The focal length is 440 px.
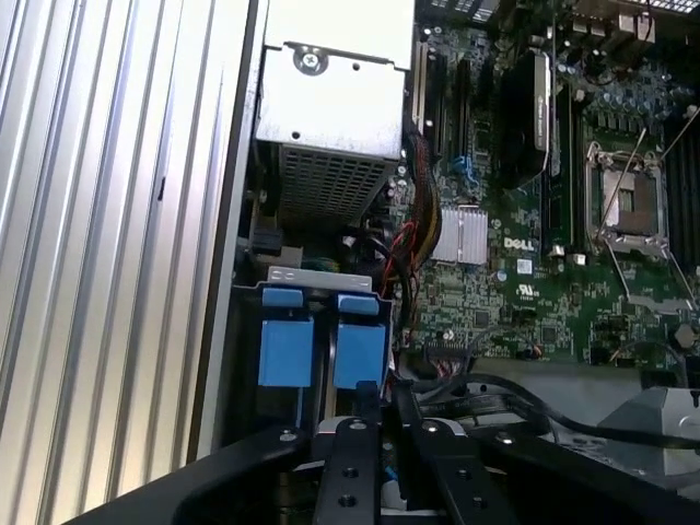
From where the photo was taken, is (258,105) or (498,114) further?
(498,114)

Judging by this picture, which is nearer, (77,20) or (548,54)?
(548,54)

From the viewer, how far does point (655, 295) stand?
36.7 cm

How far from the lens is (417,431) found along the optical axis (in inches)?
4.24

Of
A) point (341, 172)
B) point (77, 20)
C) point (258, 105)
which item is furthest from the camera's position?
point (77, 20)

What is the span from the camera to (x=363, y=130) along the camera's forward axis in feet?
0.61

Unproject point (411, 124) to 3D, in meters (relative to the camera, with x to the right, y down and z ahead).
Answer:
(0.041, -0.094, 0.281)

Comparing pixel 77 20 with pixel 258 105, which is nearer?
pixel 258 105

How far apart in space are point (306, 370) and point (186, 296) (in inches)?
7.06

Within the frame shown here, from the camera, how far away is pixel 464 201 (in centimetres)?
34.4

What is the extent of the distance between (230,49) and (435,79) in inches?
6.74

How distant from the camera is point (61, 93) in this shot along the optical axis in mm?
324

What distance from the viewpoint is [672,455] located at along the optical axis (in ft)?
0.85

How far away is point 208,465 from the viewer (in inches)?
3.58

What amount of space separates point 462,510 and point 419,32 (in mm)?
374

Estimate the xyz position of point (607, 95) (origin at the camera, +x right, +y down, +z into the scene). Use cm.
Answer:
(22.9, -15.3, 38.0)

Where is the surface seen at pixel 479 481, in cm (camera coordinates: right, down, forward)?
(2.5, 4.1, 8.3)

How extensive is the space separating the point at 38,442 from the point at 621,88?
0.55 metres

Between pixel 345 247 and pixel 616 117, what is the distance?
0.28m

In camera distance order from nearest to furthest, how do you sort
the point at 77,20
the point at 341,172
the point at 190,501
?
1. the point at 190,501
2. the point at 341,172
3. the point at 77,20

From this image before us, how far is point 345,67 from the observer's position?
0.19 meters

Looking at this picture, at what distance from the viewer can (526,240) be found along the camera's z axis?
0.35m

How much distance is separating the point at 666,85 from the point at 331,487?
0.49 m
